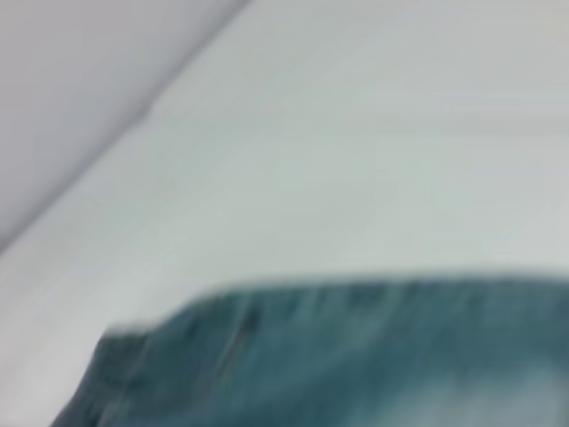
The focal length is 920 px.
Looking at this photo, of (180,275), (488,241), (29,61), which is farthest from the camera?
(29,61)

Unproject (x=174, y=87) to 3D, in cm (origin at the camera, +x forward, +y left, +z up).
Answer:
(86.2, 10.2, 11.6)

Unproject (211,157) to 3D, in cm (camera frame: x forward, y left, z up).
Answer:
(69.9, 5.5, 4.2)

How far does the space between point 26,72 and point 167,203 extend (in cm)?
17.3

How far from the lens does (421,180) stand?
0.520 m

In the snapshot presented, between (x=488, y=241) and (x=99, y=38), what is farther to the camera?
(x=99, y=38)

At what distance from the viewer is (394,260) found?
18.81 inches

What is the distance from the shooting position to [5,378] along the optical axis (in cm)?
61.4

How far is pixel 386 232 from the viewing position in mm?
500

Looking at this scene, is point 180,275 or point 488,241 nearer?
point 488,241

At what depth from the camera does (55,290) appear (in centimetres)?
67.5

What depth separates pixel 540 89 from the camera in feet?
1.728

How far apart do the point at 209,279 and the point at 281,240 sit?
5.2 centimetres

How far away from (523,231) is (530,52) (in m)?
0.163

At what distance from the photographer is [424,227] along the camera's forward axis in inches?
19.07

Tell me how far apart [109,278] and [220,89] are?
22.5cm

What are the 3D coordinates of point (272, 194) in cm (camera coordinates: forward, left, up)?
(60.2, 0.8, 1.2)

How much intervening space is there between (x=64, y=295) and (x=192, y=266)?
0.125 metres

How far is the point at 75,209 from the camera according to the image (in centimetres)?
77.1

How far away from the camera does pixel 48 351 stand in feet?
2.000

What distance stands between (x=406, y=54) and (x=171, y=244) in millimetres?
211

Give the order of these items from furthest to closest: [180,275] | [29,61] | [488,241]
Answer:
[29,61] → [180,275] → [488,241]

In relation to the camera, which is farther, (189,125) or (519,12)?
(189,125)
